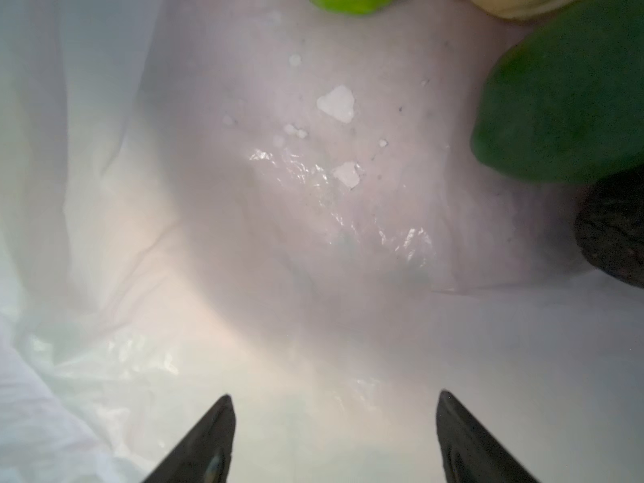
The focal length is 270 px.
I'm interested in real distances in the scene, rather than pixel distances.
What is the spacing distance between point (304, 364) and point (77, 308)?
0.480 feet

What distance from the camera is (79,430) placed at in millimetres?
183

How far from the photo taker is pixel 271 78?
5.94 inches

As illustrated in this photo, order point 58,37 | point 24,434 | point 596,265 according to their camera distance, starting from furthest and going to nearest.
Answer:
point 24,434
point 58,37
point 596,265

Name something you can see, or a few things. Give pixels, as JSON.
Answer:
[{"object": "dark green fruit", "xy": [591, 91]}]

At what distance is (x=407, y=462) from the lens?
164mm

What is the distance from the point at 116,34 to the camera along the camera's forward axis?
0.513 feet

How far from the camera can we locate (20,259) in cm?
17.4

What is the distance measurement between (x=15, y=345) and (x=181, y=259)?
0.417 ft

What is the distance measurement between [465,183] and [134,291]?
0.666 ft

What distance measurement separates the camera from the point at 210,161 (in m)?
0.158

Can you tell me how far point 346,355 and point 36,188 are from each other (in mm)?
207

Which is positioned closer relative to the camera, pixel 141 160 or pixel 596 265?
pixel 596 265

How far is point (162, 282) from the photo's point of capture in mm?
168

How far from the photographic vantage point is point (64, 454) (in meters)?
0.185

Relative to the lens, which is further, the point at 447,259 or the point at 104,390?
the point at 104,390

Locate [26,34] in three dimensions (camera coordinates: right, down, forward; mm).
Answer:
(-163, -107, 161)

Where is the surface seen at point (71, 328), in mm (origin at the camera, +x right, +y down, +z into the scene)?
(-158, 52, 176)
